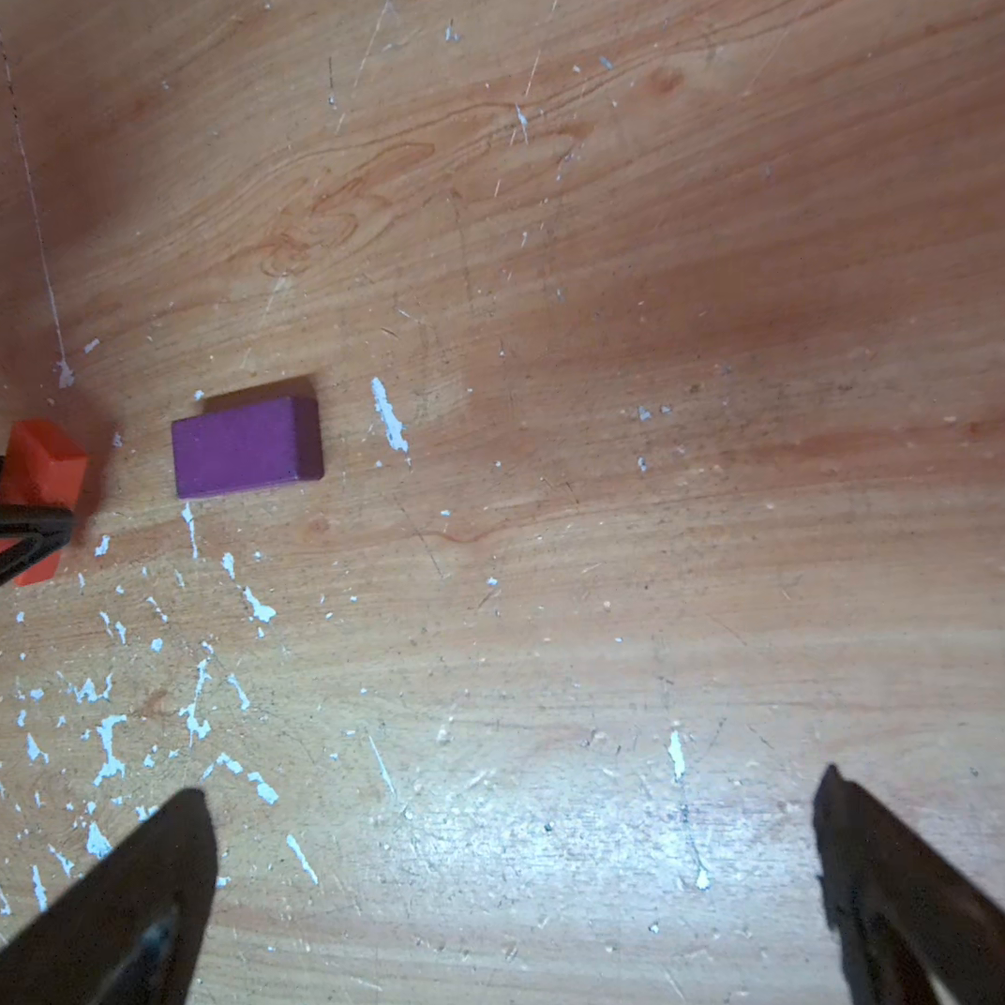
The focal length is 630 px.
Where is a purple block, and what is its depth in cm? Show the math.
Location: (245, 448)
Opposite edges: (240, 407), (253, 488)
Span in pixels = √((253 - 240)² + (488 - 407)²) = 82 px
Actual span ≈ 2.9 cm
Distance = focal length × actual span / span in pixels = 630 × 2.9 / 82 = 22.3 cm
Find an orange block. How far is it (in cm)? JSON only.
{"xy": [44, 460], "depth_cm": 26.6}
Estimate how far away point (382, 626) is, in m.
0.227
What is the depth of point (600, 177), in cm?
20.1
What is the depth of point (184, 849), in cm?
8.7
